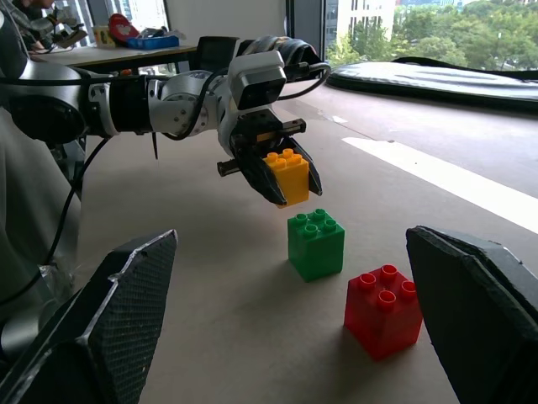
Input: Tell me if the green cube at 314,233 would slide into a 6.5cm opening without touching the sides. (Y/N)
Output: Y
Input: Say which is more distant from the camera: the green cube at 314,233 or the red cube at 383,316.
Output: green cube
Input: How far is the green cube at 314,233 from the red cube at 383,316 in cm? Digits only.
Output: 7.4
